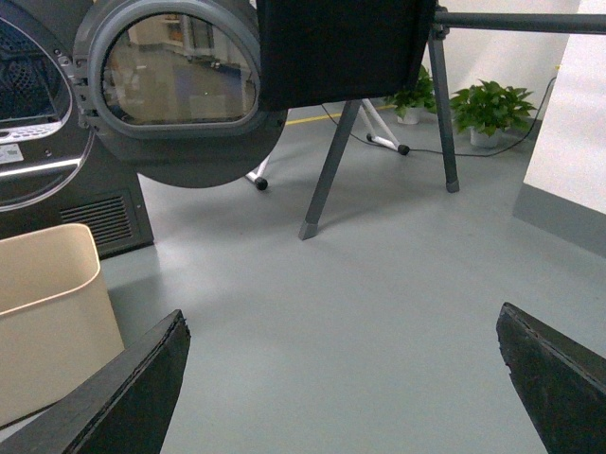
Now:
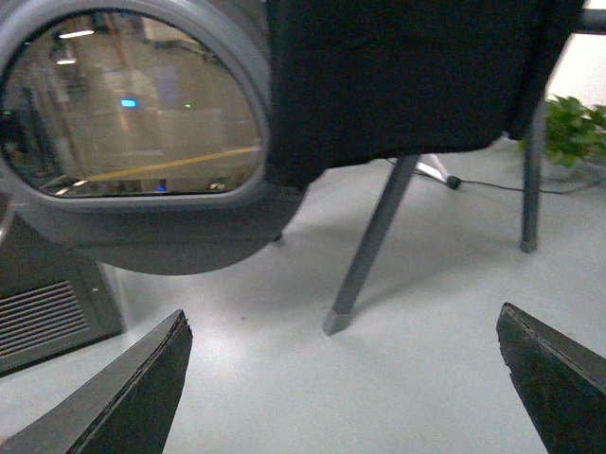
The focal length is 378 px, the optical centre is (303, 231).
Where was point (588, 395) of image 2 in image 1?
on the gripper
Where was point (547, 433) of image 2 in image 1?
on the gripper
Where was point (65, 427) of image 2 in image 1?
on the gripper
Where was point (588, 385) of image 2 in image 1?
on the gripper
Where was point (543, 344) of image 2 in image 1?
on the gripper
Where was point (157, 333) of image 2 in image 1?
on the gripper
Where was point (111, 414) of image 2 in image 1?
on the gripper
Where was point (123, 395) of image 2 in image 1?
on the gripper
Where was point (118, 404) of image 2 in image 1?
on the gripper
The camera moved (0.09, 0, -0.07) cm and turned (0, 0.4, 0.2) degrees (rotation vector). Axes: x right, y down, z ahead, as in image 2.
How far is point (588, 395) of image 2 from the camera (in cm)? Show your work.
Same point in image 1: it moves with the camera, so can't triangulate
Estimated depth ≈ 7.1 cm
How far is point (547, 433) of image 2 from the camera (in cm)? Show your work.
Same point in image 1: it moves with the camera, so can't triangulate
Estimated depth ≈ 8.3 cm
